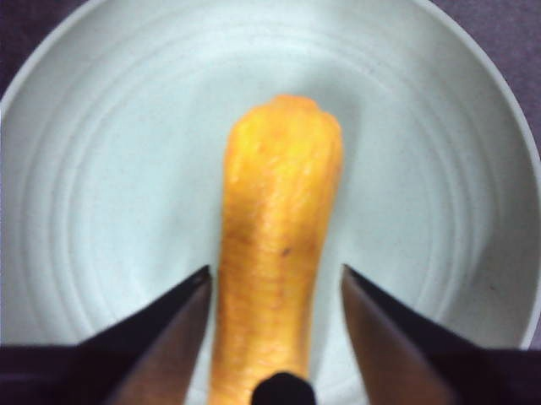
**Question:** distance camera the pale green plate at [111, 169]
**Answer:** 0.154 m

**Question:** Give me the depth of the point at [509, 22].
**Answer:** 0.164 m

**Question:** Find the depth of the yellow-orange corn at [279, 229].
**Answer:** 0.120 m

**Question:** The point at [286, 123] — depth?
**Answer:** 0.123 m

**Question:** How far is the pale green plate at [111, 169] away from the yellow-orange corn at [279, 229]?
**Answer:** 0.079 m

**Question:** Could you estimate how far the point at [40, 177] is from the camera?
**Answer:** 0.146 m

**Question:** the depth at the point at [452, 234]?
**Answer:** 0.154 m

